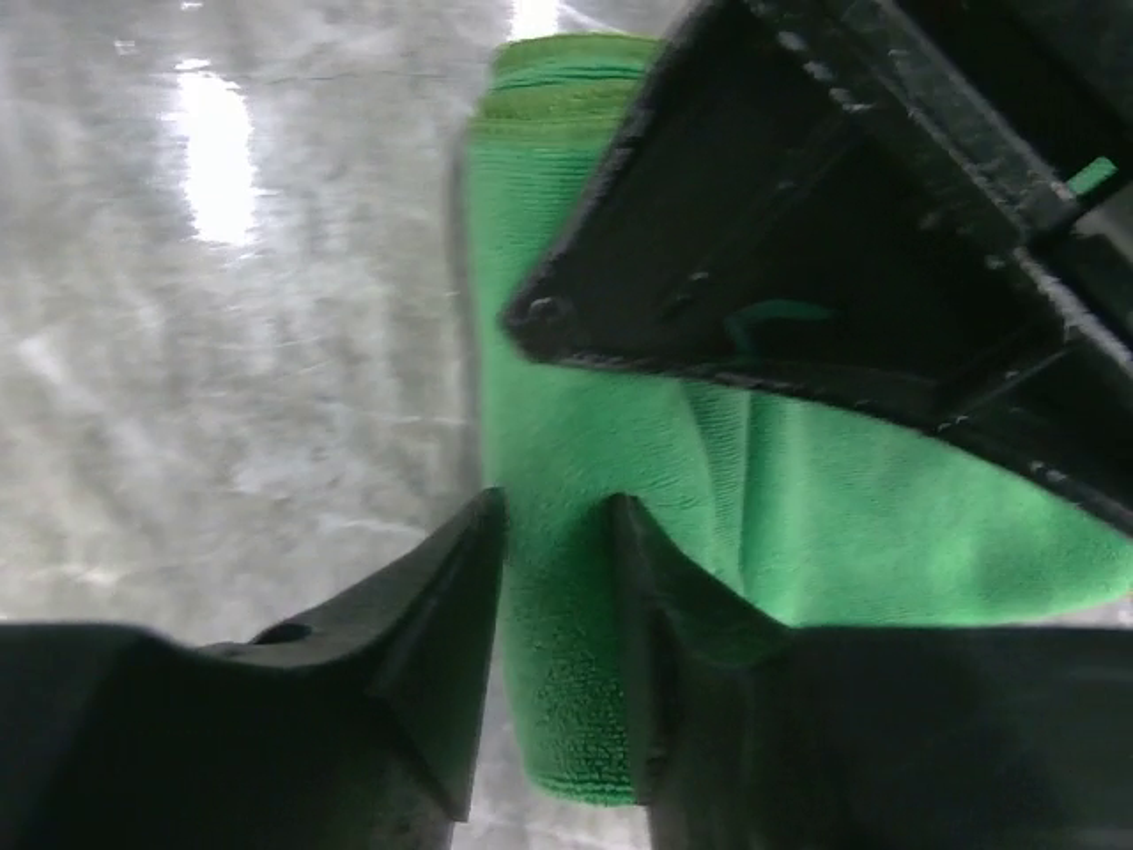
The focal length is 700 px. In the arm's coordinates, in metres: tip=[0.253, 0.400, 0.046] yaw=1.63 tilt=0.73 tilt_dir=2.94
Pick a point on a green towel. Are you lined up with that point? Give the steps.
Green towel: pixel (840, 517)
Going straight down, the gripper lands at: (555, 507)
Gap right in the picture ≈ 0.087 m
Gap up in the picture ≈ -0.017 m
Picture right, in the arm's axes = (cos(yaw), sin(yaw)) = (cos(1.63), sin(1.63)) = (-0.059, 0.998)
Picture up, in the arm's axes = (-sin(yaw), cos(yaw)) = (-0.998, -0.059)
Move = gap right × picture right + gap up × picture up = 0.087 × (-0.059, 0.998) + (-0.017) × (-0.998, -0.059) = (0.012, 0.088) m
New position = tip + move = (0.253, 0.400) + (0.012, 0.088) = (0.265, 0.488) m
Length of the move = √(0.012² + 0.088²) = 0.089 m
Lined up (within 0.02 m)? 0.089 ≥ 0.02, so no
